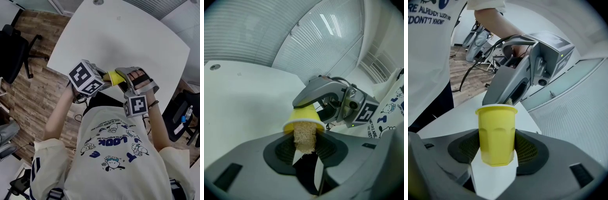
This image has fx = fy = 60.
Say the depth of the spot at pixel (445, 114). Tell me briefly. Close to 4.6 inches.
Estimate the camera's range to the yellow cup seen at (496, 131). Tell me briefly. Approximately 2.6 inches.
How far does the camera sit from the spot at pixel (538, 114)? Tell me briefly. I'd say 34.5 inches.
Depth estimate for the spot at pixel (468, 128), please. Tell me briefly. Roughly 5.9 inches from the viewpoint.
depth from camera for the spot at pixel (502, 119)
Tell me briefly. The camera is 2.8 inches from the spot at pixel (502, 119).
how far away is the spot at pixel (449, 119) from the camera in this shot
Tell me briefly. Roughly 4.8 inches.
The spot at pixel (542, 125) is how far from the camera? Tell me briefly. 25.5 inches from the camera.
